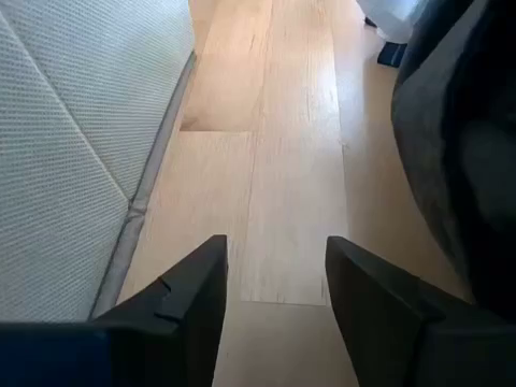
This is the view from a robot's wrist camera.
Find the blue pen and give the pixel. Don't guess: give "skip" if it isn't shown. skip
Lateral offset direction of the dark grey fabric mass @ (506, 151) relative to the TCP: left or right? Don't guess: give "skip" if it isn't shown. right
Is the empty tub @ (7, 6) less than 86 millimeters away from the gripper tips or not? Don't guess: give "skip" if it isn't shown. skip
